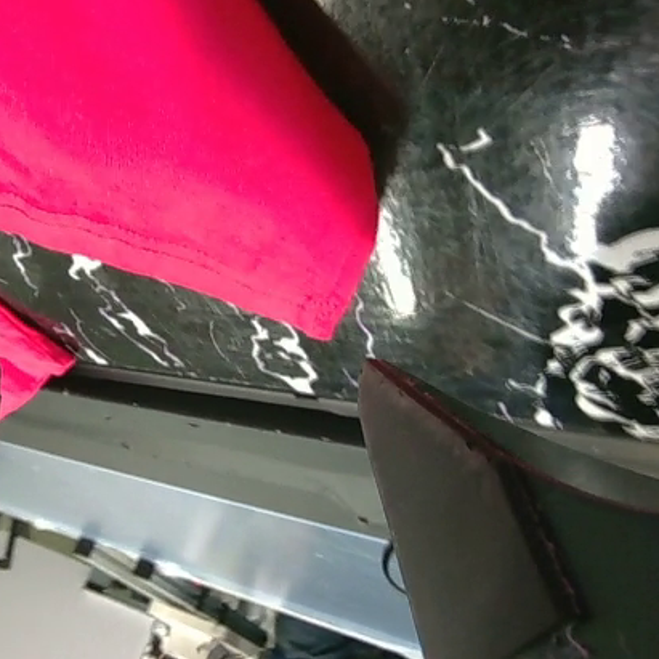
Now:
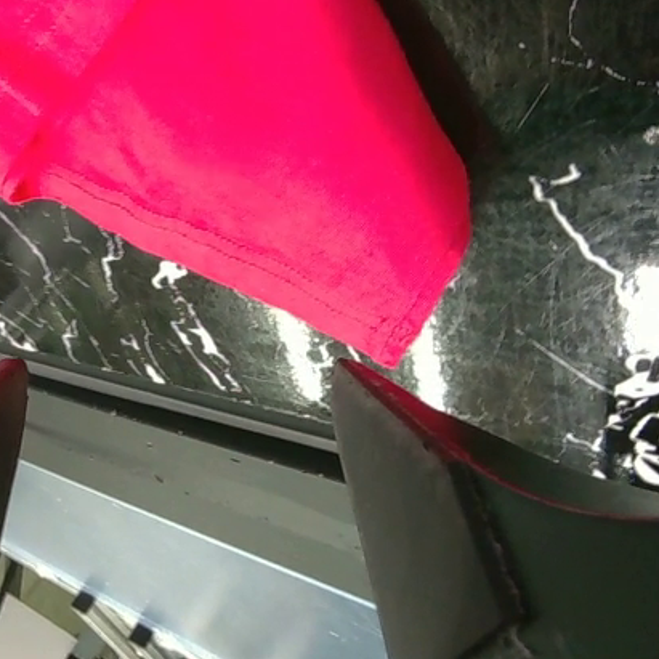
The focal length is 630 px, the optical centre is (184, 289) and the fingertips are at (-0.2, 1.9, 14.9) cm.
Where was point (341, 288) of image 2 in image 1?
[260, 271]
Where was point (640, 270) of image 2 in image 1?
[564, 228]
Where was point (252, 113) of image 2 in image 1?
[124, 106]
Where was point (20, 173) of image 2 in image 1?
out of view
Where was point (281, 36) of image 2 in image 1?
[133, 23]
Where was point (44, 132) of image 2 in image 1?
out of view
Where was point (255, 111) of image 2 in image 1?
[127, 104]
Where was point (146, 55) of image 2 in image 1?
out of view
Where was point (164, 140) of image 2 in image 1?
[38, 140]
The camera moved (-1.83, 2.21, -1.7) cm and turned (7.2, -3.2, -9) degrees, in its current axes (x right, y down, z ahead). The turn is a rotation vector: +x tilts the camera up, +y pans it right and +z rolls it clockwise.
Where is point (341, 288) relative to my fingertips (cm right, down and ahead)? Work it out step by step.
Same point in image 1: (260, 271)
Lens distortion: small
With the camera's turn undone = (260, 271) rotated by (-7.2, 3.2, 9) degrees = (292, 365)
Parallax in y = 365 - 288 = 77 px
Pixels from centre = 365 - 289 = 76 px
Depth = (focal length * move down - pixels from centre * move ahead) / parallax = (630 * 2.21 - 76 * (-1.7)) / 77 = (1392.3 - (-129.2)) / 77 = 1521.5 / 77 = 19.8 cm
Right of the camera = (x - centre x) * depth / focal length = (341 - 184) * 19.8 / 630 = 4.9 cm
Down from the camera = (y - centre y) * depth / focal length = (288 - 289) * 19.8 / 630 = 0.0 cm
Offset = (right, down, depth) - fingertips = (4.9, 0.0, 19.8) - (-0.2, 1.9, 14.9) = (5.1, -1.9, 4.9) cm
Between the fingers? no
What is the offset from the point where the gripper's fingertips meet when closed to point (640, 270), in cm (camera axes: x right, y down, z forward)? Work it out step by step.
Same point in image 1: (564, 228)
Lens distortion: small
With the camera's turn undone = (564, 228) rotated by (-7.2, 3.2, 9) degrees = (613, 372)
Parallax in y = 372 - 270 = 102 px
Pixels from centre = 372 - 289 = 83 px
Depth = (focal length * move down - pixels from centre * move ahead) / parallax = (630 * 2.21 - 83 * (-1.7)) / 102 = (1392.3 - (-141.1)) / 102 = 1533.4 / 102 = 15.0 cm
Right of the camera: about 11.0 cm
Down from the camera: about -0.5 cm
Offset = (right, down, depth) - fingertips = (11.0, -0.5, 15.0) - (-0.2, 1.9, 14.9) = (11.2, -2.4, 0.1) cm
Between the fingers? no
